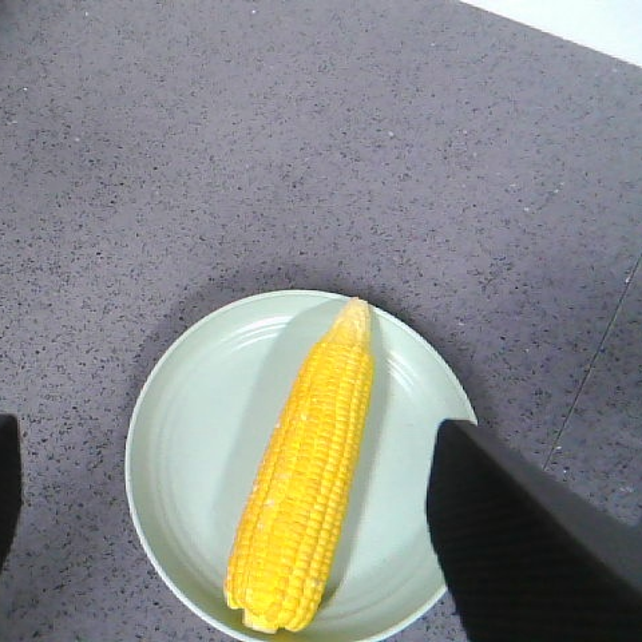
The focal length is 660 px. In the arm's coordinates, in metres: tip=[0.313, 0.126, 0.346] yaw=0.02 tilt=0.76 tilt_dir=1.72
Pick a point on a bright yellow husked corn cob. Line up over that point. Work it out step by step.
Bright yellow husked corn cob: at (289, 527)
Going straight down, the gripper lands at: (273, 528)
Error right in the picture ≈ 0.008 m
Error up in the picture ≈ 0.001 m
Picture right, in the arm's axes = (cos(yaw), sin(yaw)) = (cos(0.02), sin(0.02)) = (1.000, 0.020)
Picture up, in the arm's axes = (-sin(yaw), cos(yaw)) = (-0.020, 1.000)
Move = error right × picture right + error up × picture up = 0.008 × (1.000, 0.020) + 0.001 × (-0.020, 1.000) = (0.008, 0.001) m
Goal = tip + move = (0.313, 0.126) + (0.008, 0.001) = (0.321, 0.127) m
Distance to move = √(0.008² + 0.001²) = 0.008 m
Lined up before the move (within 0.02 m)? 0.008 < 0.02, so yes
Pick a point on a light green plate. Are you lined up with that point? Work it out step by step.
Light green plate: at (211, 400)
Going straight down, the gripper lands at: (273, 528)
Error right in the picture ≈ -0.038 m
Error up in the picture ≈ 0.075 m
Picture right, in the arm's axes = (cos(yaw), sin(yaw)) = (cos(0.02), sin(0.02)) = (1.000, 0.020)
Picture up, in the arm's axes = (-sin(yaw), cos(yaw)) = (-0.020, 1.000)
Move = error right × picture right + error up × picture up = -0.038 × (1.000, 0.020) + 0.075 × (-0.020, 1.000) = (-0.040, 0.074) m
Goal = tip + move = (0.313, 0.126) + (-0.040, 0.074) = (0.273, 0.200) m
Distance to move = √((-0.040)² + 0.074²) = 0.084 m
Lined up (within 0.02 m)? 0.084 ≥ 0.02, so no
